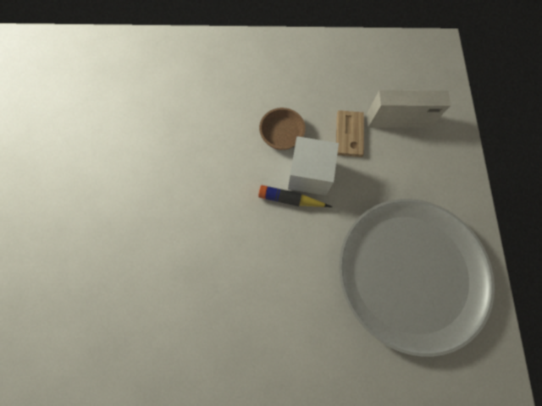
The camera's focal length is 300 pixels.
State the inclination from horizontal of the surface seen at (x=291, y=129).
About 0°.
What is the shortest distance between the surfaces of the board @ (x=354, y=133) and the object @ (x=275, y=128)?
About 0.05 m.
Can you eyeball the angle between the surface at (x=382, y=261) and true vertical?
About 90°.
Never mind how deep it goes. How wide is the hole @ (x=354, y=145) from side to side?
About 0.01 m.
